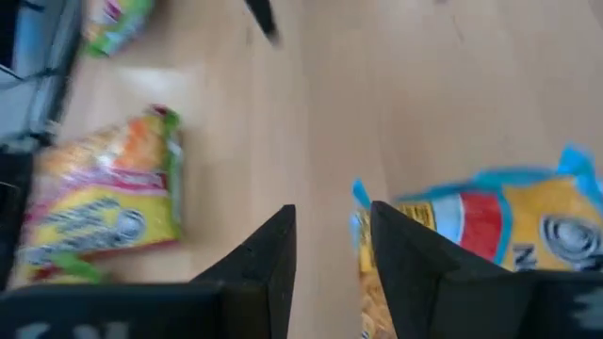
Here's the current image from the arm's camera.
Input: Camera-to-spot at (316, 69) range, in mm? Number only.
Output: 239
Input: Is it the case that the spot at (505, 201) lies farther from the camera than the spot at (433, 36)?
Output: no
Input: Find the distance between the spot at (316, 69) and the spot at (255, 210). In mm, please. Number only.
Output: 118
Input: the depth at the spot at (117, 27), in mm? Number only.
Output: 307
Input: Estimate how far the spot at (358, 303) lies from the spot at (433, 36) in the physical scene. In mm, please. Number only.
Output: 185
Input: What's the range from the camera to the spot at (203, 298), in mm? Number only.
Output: 35
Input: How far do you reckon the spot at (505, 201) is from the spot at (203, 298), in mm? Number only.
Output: 142
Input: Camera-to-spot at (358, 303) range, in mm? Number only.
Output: 170
